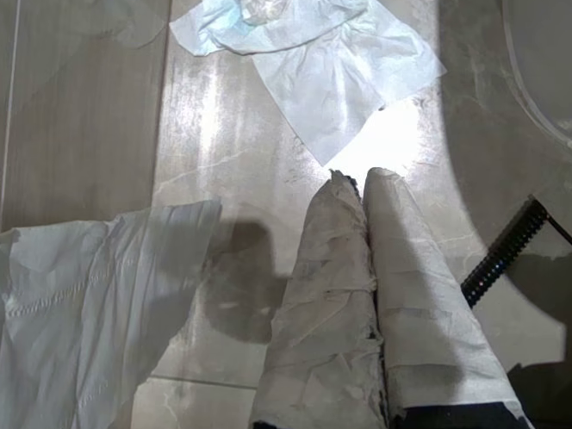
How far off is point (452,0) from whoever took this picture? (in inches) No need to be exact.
around 23 in
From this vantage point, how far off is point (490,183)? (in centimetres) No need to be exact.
around 60 cm
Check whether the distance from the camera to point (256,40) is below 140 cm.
yep
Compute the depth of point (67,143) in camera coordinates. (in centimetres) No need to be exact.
around 40 cm
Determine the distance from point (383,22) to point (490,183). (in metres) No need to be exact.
around 0.21 m
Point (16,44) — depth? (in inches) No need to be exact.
around 13 in
